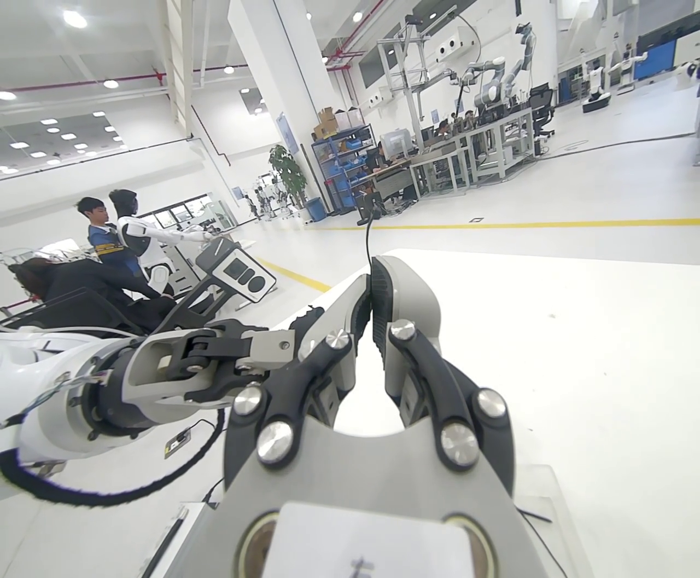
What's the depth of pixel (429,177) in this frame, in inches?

174.6 inches.

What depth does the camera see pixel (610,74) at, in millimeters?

4918 millimeters.

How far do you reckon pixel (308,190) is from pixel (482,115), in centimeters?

358.7 centimeters.

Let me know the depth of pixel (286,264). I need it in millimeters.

3588 millimeters.

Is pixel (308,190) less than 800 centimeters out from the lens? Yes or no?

Yes.

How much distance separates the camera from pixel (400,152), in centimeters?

446.9 centimeters.

